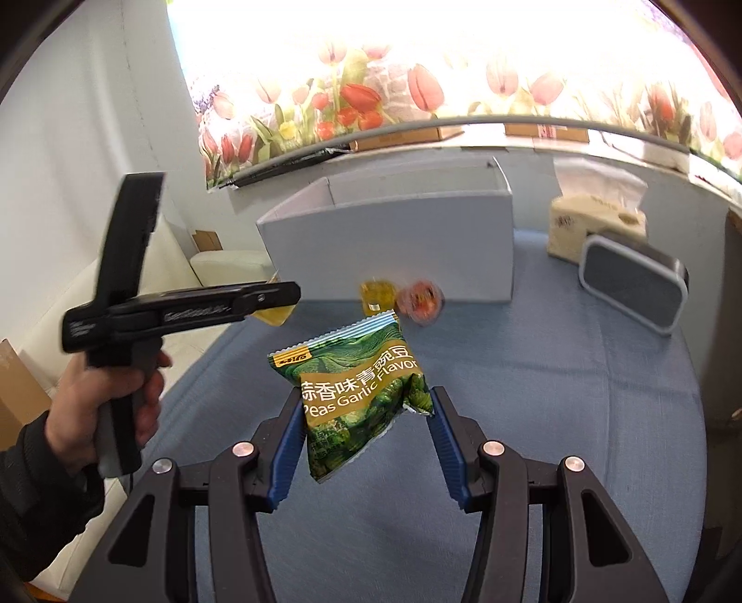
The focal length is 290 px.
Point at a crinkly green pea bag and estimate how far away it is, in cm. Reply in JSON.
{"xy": [359, 373], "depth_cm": 12.1}
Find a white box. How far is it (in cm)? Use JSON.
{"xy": [436, 221], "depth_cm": 24.8}
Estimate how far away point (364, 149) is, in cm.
59.9
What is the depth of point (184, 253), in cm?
119.1
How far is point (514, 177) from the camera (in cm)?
42.5
